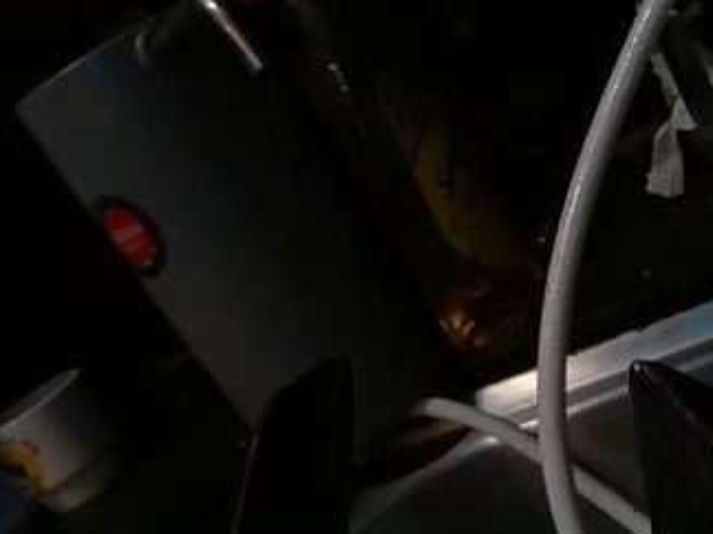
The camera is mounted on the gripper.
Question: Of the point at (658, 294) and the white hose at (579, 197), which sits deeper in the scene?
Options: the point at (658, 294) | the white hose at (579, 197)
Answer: the point at (658, 294)

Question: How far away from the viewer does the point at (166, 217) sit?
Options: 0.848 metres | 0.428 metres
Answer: 0.428 metres

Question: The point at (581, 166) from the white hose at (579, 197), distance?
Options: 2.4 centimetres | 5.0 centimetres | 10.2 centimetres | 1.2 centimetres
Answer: 1.2 centimetres

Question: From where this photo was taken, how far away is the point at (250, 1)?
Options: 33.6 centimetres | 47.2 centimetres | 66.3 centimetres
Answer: 47.2 centimetres

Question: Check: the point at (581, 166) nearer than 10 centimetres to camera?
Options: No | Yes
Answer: No

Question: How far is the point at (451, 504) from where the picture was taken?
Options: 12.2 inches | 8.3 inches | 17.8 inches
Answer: 17.8 inches

